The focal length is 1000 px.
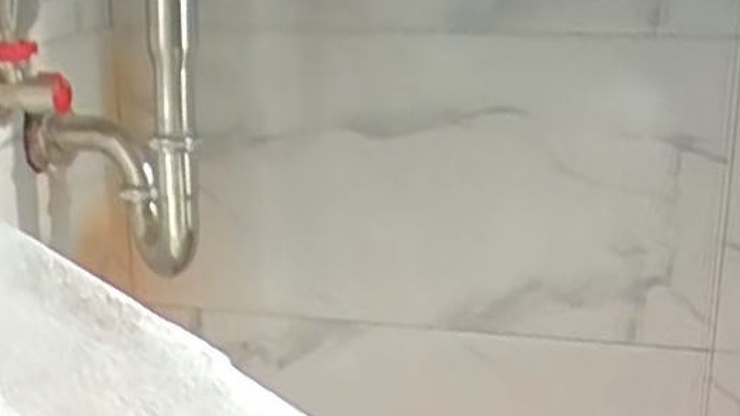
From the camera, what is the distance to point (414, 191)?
1.12 meters

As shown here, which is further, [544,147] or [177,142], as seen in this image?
[544,147]

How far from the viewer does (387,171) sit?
113.3 cm

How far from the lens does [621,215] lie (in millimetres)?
951

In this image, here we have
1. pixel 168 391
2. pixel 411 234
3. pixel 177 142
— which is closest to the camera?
pixel 168 391

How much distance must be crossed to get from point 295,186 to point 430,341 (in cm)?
32.1

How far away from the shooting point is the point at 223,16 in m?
1.34

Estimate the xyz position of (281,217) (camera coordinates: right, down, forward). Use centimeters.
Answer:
(-11.5, 1.3, 129.1)

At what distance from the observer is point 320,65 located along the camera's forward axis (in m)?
1.27

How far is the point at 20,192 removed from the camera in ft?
2.78

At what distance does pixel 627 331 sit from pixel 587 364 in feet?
0.17

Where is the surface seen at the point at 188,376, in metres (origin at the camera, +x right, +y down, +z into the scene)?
(-0.067, 0.062, 0.368)

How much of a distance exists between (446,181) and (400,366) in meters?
0.20

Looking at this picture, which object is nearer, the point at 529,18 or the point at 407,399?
the point at 529,18

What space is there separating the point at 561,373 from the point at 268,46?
0.59 meters

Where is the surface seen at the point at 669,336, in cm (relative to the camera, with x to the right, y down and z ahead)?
(28.7, 12.4, 96.3)

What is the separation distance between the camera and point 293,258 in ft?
4.32

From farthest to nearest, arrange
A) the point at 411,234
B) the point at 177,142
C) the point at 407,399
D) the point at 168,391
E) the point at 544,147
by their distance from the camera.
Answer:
the point at 411,234
the point at 407,399
the point at 544,147
the point at 177,142
the point at 168,391

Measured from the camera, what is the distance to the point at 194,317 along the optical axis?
40.91 inches

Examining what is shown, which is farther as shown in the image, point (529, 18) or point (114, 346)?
point (529, 18)

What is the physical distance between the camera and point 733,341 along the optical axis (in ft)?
3.12

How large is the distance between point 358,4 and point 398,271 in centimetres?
33.2

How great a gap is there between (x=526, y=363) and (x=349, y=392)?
202mm
